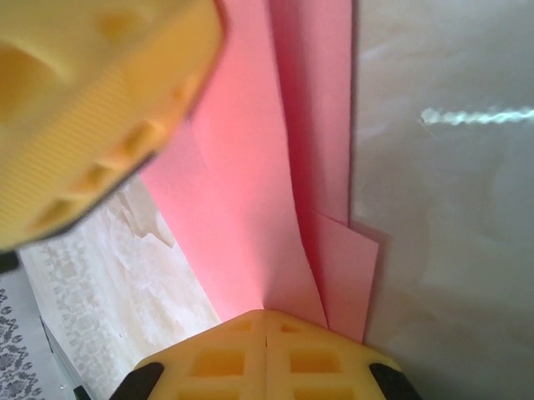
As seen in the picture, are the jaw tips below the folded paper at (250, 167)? yes
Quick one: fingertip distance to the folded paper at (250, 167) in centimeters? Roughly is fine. 5 cm
